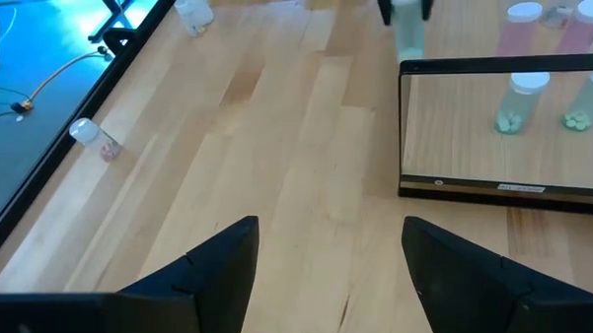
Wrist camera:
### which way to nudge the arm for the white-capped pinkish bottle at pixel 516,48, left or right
right

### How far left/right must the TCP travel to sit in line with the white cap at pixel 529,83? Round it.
17 cm right

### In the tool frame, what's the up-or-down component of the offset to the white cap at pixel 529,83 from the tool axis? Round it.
4 cm up

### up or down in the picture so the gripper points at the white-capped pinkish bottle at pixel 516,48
up

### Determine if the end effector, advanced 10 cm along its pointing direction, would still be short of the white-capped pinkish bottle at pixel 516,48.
yes

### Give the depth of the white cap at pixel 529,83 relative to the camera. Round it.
25 cm

